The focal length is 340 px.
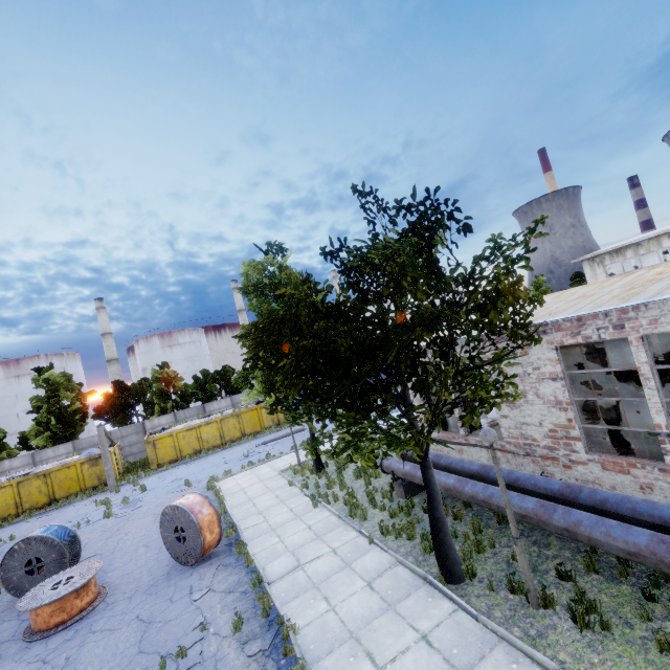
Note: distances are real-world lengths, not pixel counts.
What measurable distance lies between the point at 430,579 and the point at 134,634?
7.60 meters

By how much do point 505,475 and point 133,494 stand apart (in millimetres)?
22604

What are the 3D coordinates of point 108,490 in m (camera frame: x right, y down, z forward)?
(-16.62, 11.40, 24.56)

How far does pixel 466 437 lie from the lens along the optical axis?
13.2 metres

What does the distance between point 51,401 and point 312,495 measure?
32.5 metres

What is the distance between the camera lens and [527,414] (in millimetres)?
10719

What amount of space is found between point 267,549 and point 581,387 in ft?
61.9

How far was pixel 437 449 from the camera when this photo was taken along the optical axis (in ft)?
48.8

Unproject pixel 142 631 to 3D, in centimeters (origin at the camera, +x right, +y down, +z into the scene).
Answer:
(-490, 757, 854)

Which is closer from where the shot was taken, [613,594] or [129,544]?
[613,594]

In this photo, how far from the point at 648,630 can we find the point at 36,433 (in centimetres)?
4400

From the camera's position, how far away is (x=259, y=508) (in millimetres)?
14375

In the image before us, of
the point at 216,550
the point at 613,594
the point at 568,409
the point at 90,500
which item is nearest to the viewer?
the point at 613,594

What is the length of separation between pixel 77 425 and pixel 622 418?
4191cm

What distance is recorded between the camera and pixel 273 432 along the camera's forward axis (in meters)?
30.2

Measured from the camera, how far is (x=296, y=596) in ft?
27.5

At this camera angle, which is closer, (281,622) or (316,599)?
(281,622)

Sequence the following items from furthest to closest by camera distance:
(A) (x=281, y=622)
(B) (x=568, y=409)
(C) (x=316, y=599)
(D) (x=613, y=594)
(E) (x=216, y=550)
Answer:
(E) (x=216, y=550) → (B) (x=568, y=409) → (C) (x=316, y=599) → (A) (x=281, y=622) → (D) (x=613, y=594)

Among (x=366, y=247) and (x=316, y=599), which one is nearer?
(x=366, y=247)

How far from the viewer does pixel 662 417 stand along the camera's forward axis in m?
7.76

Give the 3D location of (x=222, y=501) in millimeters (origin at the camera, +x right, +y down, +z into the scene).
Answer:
(-5244, 7780, 15609)

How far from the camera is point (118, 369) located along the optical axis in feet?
195

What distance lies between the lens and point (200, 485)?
19.9m
